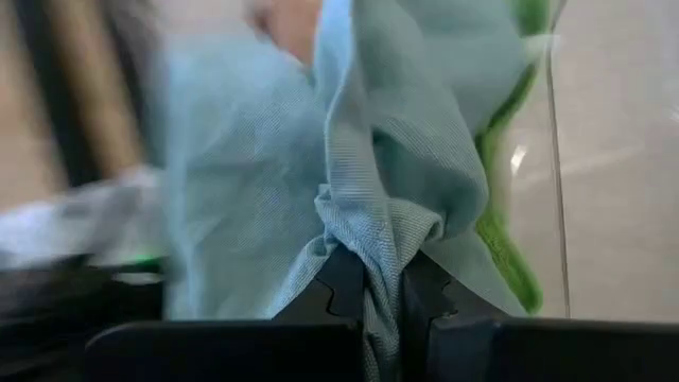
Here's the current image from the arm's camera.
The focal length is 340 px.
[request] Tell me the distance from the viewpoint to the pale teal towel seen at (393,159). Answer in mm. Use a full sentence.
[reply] The camera sees the pale teal towel seen at (393,159) at a depth of 108 millimetres.
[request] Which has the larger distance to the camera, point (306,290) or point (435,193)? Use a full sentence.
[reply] Comparing point (435,193) and point (306,290), the more distant object is point (435,193).
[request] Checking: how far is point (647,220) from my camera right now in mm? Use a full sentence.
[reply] Measured from the camera, point (647,220) is 248 millimetres away.
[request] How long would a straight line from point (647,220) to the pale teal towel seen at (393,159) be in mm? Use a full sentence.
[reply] The 3D distance between point (647,220) and the pale teal towel seen at (393,159) comes to 252 millimetres.
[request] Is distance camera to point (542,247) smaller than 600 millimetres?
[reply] yes
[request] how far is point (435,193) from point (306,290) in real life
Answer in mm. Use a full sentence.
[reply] A straight line from point (306,290) to point (435,193) would be 58 millimetres long.
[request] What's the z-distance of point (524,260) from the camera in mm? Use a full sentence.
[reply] Point (524,260) is at a depth of 247 millimetres.
